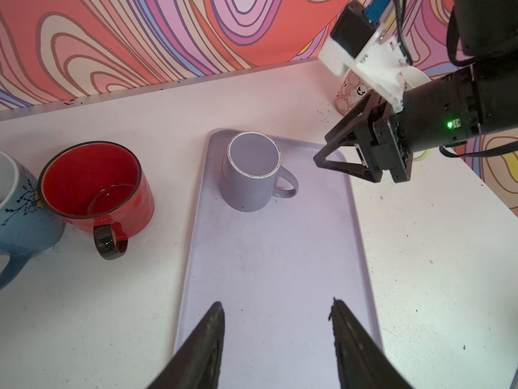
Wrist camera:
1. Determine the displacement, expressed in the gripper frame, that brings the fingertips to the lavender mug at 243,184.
It's 1.7 inches left, 1.4 inches down and 8.0 inches forward.
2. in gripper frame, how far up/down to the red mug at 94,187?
The TCP, moving up or down in the gripper frame to center on the red mug at 94,187, needs to go 1.3 inches down.
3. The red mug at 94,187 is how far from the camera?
Depth: 11.1 inches.
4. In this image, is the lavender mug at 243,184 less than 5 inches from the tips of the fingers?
No.
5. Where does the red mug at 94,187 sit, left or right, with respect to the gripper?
That's left.
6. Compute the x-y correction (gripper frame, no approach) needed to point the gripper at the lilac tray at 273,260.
The in-plane displacement from the gripper axis to the lilac tray at 273,260 amounts to 0.2 inches left and 5.6 inches down.
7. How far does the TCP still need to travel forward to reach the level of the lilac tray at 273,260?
It's 7.3 inches.
